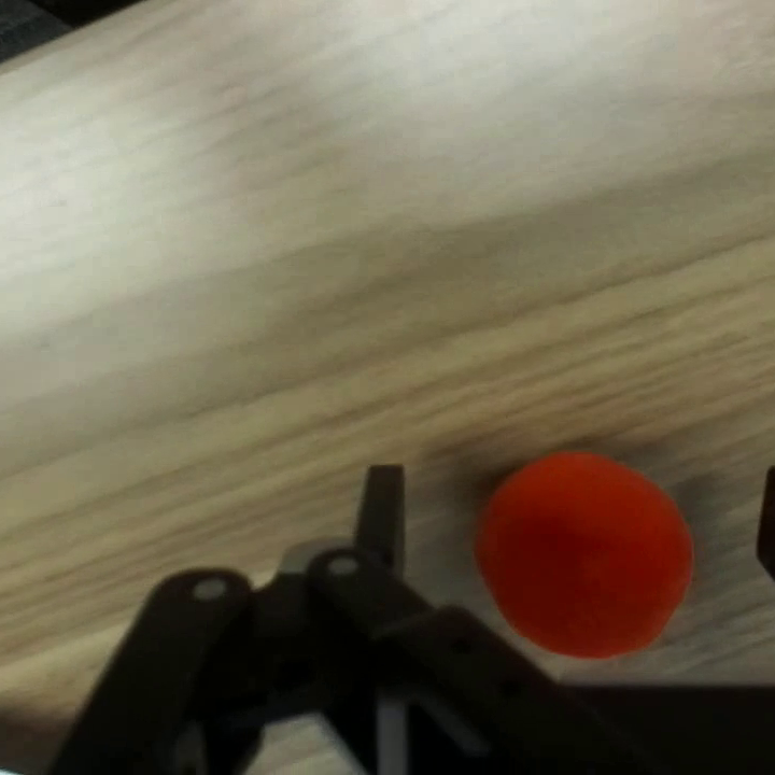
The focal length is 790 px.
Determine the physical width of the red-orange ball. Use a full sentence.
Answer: The breadth of the red-orange ball is about 43 mm.
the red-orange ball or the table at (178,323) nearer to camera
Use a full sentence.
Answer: The nearer to the camera, of the red-orange ball and the table, is the red-orange ball.
